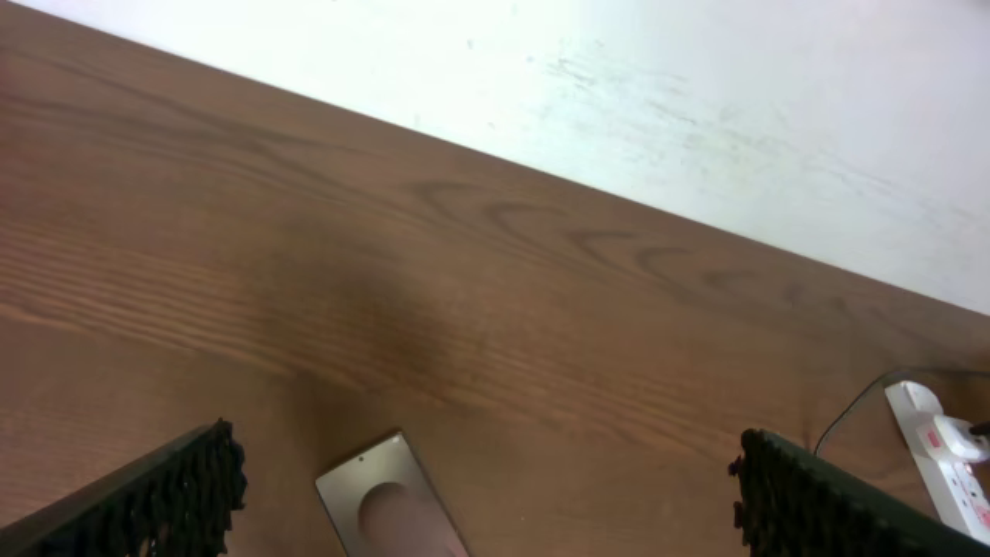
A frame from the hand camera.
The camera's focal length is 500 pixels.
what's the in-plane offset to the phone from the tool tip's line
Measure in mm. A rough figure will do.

Left 88 millimeters, down 249 millimeters.

